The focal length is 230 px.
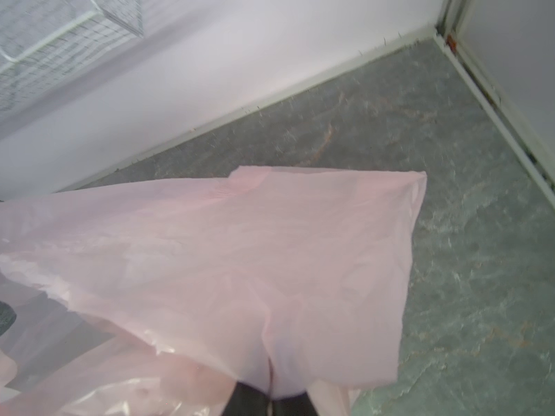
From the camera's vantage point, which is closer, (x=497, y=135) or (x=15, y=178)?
(x=497, y=135)

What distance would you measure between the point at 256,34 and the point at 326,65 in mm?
144

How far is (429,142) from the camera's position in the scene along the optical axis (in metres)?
0.381

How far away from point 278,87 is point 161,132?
0.279 m

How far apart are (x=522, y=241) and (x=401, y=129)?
8.33 inches

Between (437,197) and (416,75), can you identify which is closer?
(437,197)

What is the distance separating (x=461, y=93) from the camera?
1.282 ft

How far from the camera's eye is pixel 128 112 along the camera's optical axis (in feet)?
1.504

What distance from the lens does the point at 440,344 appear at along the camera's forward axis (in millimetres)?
303

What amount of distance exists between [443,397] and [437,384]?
0.012m

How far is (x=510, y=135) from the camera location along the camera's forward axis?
13.94 inches

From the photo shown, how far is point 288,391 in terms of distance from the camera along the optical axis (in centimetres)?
6.4

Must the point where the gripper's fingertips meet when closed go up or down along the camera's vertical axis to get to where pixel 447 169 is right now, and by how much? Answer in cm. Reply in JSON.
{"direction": "up", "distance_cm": 10.3}

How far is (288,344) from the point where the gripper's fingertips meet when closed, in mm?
18

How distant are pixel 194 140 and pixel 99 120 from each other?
7.64 inches

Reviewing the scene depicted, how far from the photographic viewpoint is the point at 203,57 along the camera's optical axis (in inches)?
15.44

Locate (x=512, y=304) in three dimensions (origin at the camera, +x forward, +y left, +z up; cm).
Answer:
(29.8, -28.1, -10.8)

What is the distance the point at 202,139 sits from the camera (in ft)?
1.703

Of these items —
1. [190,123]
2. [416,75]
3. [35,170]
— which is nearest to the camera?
[416,75]

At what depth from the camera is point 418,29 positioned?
41.2 centimetres

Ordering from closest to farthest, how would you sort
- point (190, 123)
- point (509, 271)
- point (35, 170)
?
point (509, 271), point (190, 123), point (35, 170)

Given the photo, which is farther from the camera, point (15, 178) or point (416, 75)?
point (15, 178)

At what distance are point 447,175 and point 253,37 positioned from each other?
1.200ft

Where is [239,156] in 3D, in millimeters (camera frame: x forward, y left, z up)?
(476, 80, 100)

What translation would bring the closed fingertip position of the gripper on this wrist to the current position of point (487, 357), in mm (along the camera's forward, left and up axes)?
(193, -249, -114)

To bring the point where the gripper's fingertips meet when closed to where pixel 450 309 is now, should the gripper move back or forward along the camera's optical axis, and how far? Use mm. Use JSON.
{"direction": "forward", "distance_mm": 215}

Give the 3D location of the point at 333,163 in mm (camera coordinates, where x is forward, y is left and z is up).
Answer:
(413, -97, 74)
